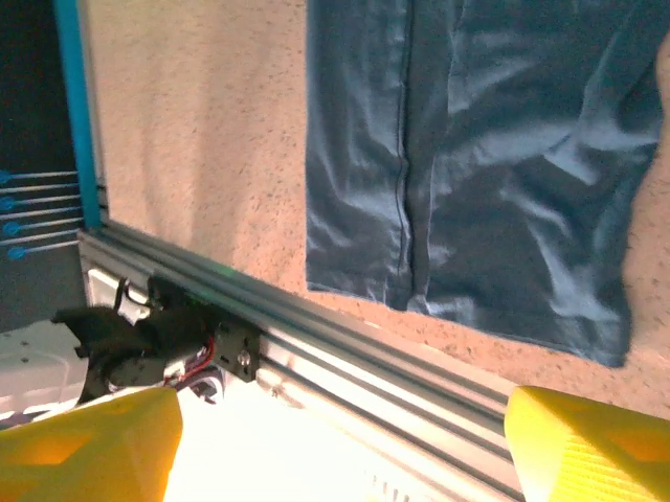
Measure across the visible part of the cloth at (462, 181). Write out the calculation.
Actual size ≈ 22.5 cm
Opposite edges: (307, 180), (639, 183)
Apparent size = √((639 - 307)² + (183 - 180)²) = 332 px
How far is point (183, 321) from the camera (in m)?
0.441
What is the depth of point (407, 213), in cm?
29.5
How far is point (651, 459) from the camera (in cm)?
6.4
